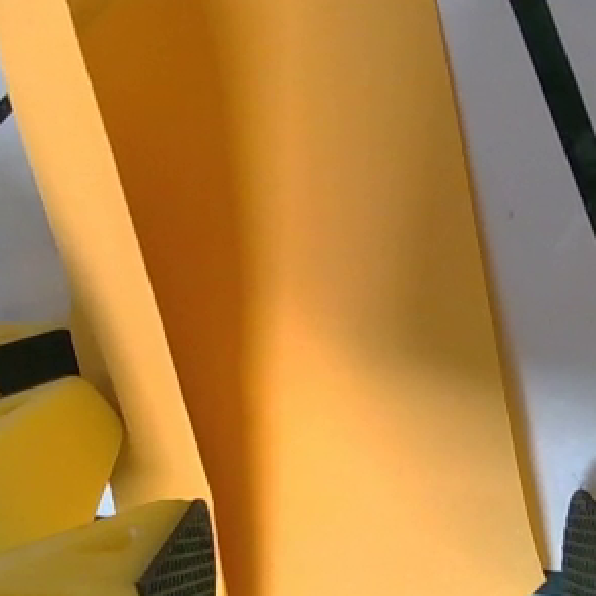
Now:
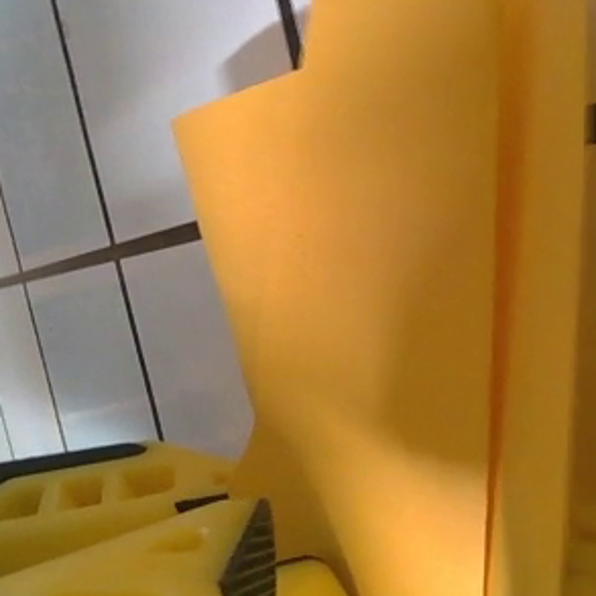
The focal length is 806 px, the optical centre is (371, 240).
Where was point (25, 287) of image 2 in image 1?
out of view
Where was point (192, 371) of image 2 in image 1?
[3, 268]
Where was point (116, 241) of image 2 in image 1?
out of view
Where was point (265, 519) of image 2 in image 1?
on the gripper
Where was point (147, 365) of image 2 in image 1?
out of view
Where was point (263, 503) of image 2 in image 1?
on the gripper
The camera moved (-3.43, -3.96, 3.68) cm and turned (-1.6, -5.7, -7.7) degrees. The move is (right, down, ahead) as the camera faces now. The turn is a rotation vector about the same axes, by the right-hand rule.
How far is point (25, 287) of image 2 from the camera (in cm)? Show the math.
Same point in image 1: out of view, so can't triangulate
Estimated depth ≈ 28.2 cm
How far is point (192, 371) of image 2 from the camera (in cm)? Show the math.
Same point in image 1: (3, 268)
Lens distortion: small
With the camera's turn undone = (3, 268) rotated by (1.6, 5.7, 7.7) degrees = (97, 202)
Parallax in y = 202 - 371 = -169 px
Pixels from centre = 202 - 240 = -38 px
Depth = (focal length · move down - pixels from centre · move ahead) / parallax = (806 · (-3.96) - (-38) · 3.68) / (-169) = (-3191.76 - (-139.84)) / (-169) = -3051.92 / (-169) = 18.1 cm
